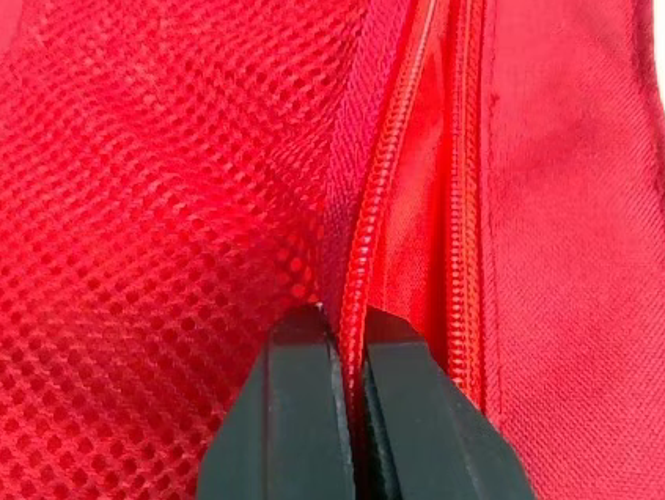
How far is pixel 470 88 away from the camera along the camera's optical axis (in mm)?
126

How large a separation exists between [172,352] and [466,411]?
0.05 meters

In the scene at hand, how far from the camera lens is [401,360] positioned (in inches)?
2.85

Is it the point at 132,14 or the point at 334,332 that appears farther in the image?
the point at 132,14

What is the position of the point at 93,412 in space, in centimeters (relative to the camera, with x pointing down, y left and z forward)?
(2.7, 4.0, 10.0)

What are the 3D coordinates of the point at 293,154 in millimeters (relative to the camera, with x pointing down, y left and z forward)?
(-18, 8, 116)

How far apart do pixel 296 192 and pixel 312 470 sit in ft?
0.20

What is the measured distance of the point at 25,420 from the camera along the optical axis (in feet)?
0.33

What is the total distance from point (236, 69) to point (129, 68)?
0.084 feet

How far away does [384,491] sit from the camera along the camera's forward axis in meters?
0.06

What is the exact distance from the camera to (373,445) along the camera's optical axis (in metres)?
0.07

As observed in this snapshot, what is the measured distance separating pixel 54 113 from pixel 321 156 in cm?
6.1

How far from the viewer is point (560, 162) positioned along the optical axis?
0.407 feet

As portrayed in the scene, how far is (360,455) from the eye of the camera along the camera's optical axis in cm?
7.1

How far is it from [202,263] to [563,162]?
2.85 inches

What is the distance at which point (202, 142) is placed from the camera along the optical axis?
0.12 metres

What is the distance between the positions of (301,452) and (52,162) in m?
0.09

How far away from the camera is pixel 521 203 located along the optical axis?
117 millimetres

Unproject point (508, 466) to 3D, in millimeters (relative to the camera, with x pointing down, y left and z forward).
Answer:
(22, -18, 64)

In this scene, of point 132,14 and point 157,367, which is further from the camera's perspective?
point 132,14
